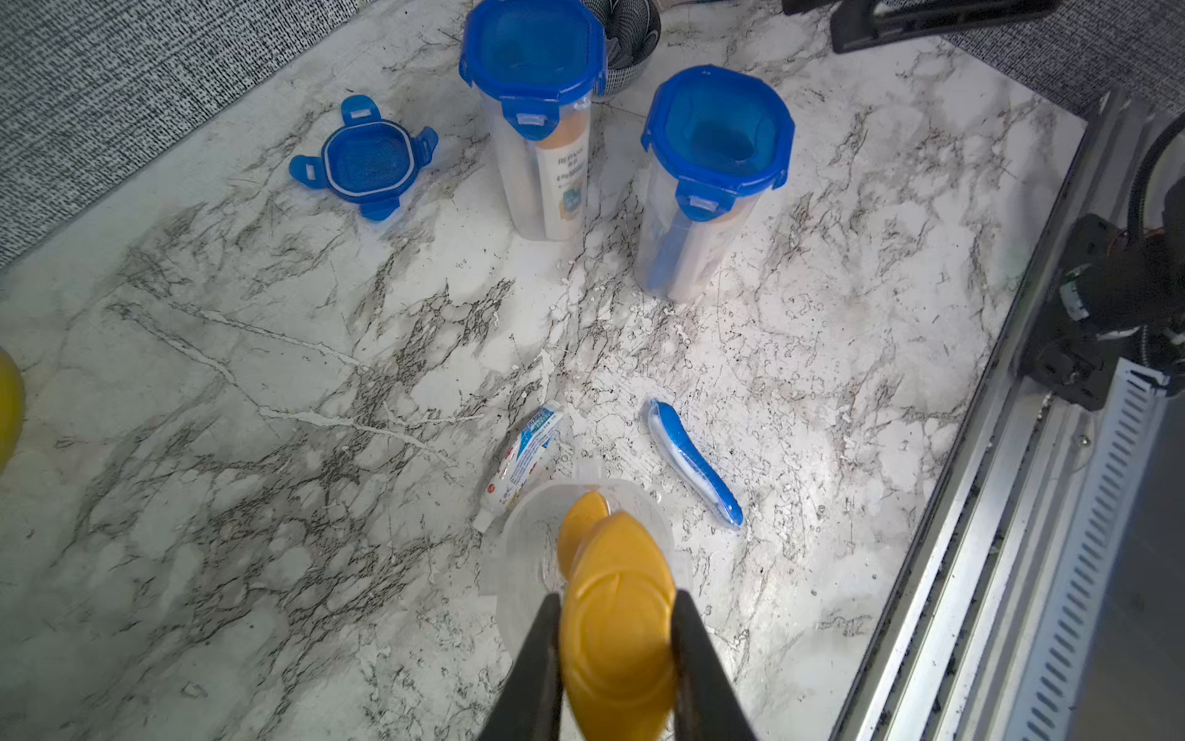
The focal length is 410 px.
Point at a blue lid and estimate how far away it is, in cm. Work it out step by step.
Position in the image: (718, 132)
Edges: (686, 70), (748, 195)
Span in pixels = √((748 - 686)² + (195 - 70)²) = 140 px
Actual span ≈ 8.2 cm
Distance from the camera = focal length × actual span / span in pixels = 410 × 8.2 / 140 = 24.0 cm
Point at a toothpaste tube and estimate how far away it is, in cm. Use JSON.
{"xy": [516, 464], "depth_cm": 29.9}
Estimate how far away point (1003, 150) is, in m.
0.449
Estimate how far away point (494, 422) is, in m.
0.320
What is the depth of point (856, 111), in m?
0.446
